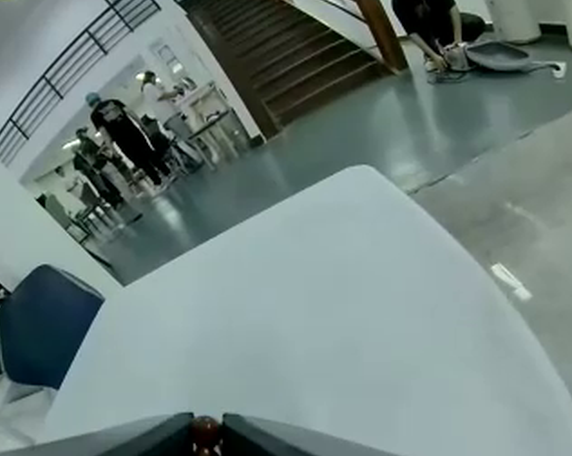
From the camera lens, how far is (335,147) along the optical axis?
1.780 metres

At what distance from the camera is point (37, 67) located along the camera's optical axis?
434.4cm

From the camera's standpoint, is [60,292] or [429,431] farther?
[60,292]

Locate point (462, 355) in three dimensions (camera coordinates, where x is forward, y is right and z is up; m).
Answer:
(0.179, 0.134, -0.085)

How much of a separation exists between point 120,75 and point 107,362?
659.9 centimetres

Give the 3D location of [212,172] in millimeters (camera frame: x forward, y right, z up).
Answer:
(2801, -739, 590)

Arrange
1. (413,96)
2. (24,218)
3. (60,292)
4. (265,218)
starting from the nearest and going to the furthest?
(265,218), (60,292), (24,218), (413,96)

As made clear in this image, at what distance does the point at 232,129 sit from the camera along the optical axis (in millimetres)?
2716

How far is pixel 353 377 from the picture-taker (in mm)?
200

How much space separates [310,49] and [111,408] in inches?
140.40

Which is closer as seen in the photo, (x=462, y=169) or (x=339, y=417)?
(x=339, y=417)

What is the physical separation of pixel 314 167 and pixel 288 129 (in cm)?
106.2

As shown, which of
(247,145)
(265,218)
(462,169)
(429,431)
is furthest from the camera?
(247,145)

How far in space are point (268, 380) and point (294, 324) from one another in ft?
0.209

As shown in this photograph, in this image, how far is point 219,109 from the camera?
2.741 m

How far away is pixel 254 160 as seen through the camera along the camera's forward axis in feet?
7.865

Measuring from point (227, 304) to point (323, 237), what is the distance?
152 millimetres

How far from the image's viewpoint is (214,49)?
2150 mm

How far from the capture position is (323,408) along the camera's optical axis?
0.187 metres

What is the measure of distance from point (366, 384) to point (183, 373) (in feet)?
0.665

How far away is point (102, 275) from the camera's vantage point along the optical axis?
96.1cm

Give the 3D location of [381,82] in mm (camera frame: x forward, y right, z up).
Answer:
(2448, 883, 1312)

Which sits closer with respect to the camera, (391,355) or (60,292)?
(391,355)
